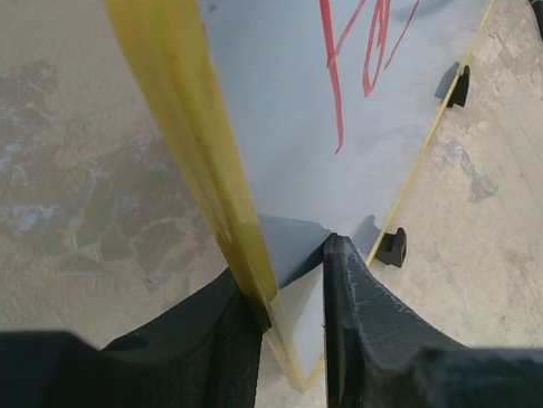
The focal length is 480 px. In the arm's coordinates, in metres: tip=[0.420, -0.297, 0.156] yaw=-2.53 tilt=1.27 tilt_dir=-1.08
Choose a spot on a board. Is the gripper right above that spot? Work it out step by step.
Board: pixel (297, 3)
Going straight down, the gripper lands at: (301, 246)
Error right in the image ≈ -0.023 m
Error up in the image ≈ 0.033 m
Image right, in the arm's axes = (cos(yaw), sin(yaw)) = (cos(-2.53), sin(-2.53)) = (-0.819, -0.574)
Image up, in the arm's axes = (-sin(yaw), cos(yaw)) = (0.574, -0.819)
Move = error right × image right + error up × image up = -0.023 × (-0.819, -0.574) + 0.033 × (0.574, -0.819) = (0.038, -0.014) m
Goal = tip + move = (0.420, -0.297) + (0.038, -0.014) = (0.458, -0.311) m
Distance to move = √(0.038² + (-0.014)²) = 0.040 m
Lined up (within 0.02 m)? 0.040 ≥ 0.02, so no
